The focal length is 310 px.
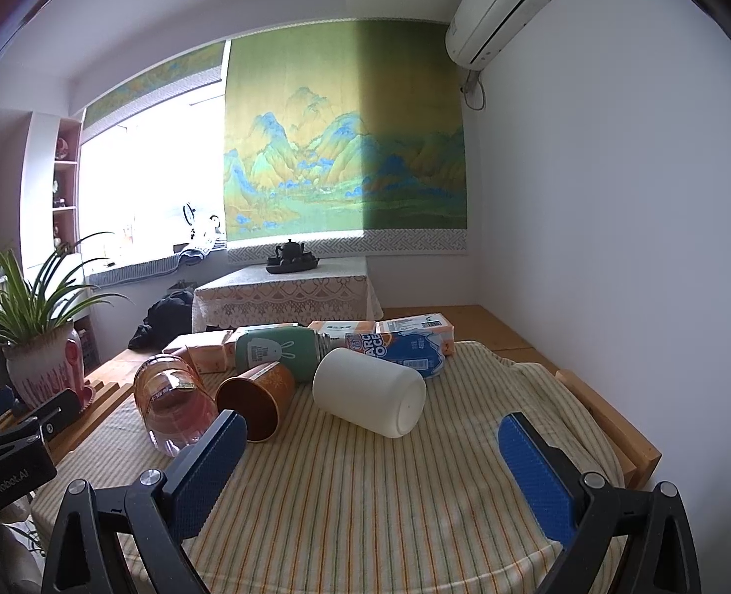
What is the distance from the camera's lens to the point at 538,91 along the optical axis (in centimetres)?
91.4

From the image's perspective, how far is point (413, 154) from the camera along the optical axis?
5.449ft

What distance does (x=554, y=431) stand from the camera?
0.255 meters

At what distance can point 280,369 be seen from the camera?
33.6 cm

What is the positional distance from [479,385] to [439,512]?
200mm

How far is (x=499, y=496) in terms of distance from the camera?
18.5cm

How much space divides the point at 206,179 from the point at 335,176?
1.397 m

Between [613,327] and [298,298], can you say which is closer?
[613,327]

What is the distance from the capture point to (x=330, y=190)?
171.0cm

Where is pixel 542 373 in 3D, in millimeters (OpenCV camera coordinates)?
(263, 109, 388)

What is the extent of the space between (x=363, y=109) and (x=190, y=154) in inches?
66.23

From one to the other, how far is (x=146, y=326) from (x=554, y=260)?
6.538ft

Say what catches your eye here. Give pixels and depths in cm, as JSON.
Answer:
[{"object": "copper cup", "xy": [257, 399], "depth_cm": 29.0}, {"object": "orange label", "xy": [174, 410], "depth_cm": 22.9}, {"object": "rabbit", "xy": [276, 353], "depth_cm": 36.4}, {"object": "white cup", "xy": [370, 399], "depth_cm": 25.8}]

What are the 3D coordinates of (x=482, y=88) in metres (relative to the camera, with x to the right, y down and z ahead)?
(0.676, -1.256, 1.405)

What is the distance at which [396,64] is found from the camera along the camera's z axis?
1.502m

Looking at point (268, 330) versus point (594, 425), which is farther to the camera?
point (268, 330)

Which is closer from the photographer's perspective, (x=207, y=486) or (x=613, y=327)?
(x=207, y=486)

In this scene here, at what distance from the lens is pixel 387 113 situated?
1.594m
